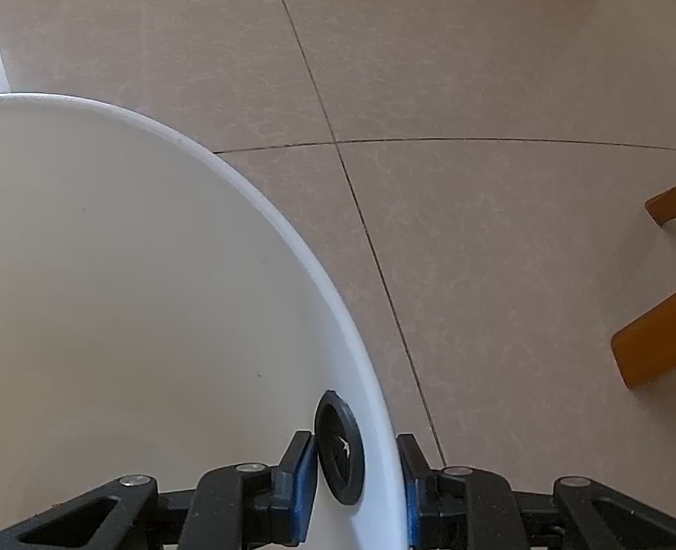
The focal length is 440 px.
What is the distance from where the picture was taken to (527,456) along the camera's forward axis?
433 mm

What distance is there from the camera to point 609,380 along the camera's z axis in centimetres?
48.9

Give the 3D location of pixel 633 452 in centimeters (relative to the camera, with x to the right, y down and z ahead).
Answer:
(36.8, 21.8, 45.5)

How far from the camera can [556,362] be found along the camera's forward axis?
0.486 meters

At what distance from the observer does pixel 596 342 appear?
1.660 ft

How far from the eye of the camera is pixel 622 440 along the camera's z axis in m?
0.460

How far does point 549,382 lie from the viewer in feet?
1.555

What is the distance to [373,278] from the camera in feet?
1.610

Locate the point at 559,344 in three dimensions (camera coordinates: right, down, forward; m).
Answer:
(0.263, 0.080, 0.496)

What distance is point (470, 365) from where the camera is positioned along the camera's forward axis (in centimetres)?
46.7

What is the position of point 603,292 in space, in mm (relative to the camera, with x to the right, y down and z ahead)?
(353, 20, 538)

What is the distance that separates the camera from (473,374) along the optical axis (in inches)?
18.22
